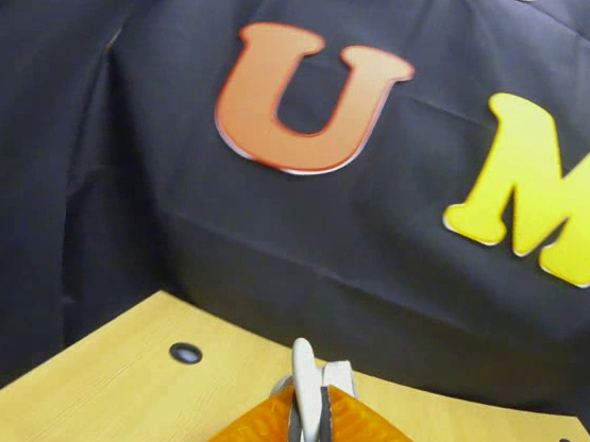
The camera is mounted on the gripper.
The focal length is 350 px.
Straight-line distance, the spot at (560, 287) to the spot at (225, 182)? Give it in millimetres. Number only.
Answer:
630
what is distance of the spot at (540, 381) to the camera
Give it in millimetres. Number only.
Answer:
489
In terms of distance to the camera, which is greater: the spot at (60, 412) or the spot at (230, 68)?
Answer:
spot at (230, 68)
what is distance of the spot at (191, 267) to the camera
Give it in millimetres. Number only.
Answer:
591
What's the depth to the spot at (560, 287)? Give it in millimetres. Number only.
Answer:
453
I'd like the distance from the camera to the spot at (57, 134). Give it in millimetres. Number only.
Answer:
496
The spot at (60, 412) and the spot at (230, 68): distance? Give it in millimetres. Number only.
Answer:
626
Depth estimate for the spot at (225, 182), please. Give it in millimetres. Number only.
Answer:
553
